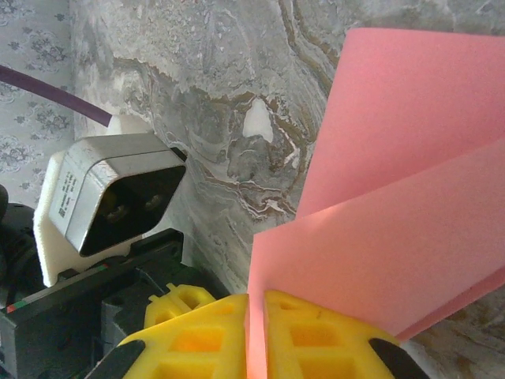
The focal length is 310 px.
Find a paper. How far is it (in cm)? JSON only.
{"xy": [393, 242], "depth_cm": 6.4}
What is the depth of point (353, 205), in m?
0.07
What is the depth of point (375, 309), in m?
0.07
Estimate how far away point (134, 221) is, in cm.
12.8
